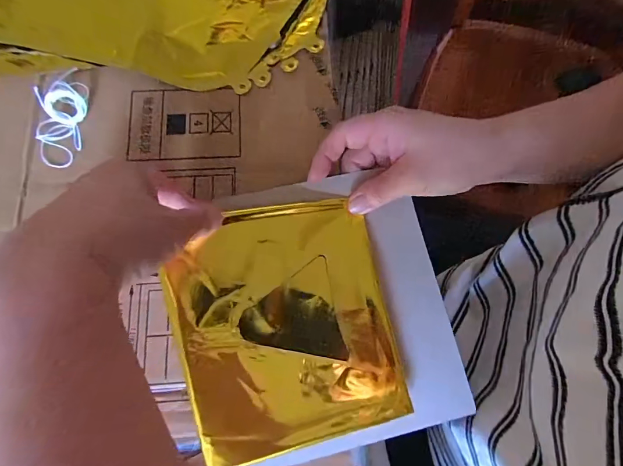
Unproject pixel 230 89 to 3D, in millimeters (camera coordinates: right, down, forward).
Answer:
(-68, -121, 307)

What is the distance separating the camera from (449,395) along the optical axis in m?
0.253

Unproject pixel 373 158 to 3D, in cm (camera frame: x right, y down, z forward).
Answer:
(4.8, -5.7, 27.7)

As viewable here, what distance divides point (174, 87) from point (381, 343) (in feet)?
0.874

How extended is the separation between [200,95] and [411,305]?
24.4 centimetres

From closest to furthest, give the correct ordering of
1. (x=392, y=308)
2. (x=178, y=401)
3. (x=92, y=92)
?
(x=178, y=401), (x=392, y=308), (x=92, y=92)

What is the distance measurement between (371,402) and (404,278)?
94 millimetres

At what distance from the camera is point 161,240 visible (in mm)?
196

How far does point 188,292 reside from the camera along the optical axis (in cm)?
25.5

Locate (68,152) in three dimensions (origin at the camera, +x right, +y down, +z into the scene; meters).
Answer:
(-0.190, -0.063, 0.290)

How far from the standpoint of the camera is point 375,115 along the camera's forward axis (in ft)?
0.853

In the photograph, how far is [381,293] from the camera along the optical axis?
0.911 ft

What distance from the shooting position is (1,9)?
396 millimetres

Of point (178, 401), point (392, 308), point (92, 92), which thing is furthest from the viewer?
point (92, 92)

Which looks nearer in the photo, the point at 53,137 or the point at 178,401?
the point at 178,401

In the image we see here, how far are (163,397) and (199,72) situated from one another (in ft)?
0.844

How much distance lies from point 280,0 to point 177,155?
17.4cm

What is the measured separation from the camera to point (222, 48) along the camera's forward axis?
319 millimetres

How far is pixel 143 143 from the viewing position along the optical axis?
0.976 feet

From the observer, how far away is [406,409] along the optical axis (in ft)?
0.787

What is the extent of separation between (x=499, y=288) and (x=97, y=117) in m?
0.373

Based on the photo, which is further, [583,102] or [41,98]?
[41,98]

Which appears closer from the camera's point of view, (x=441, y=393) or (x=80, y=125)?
(x=441, y=393)
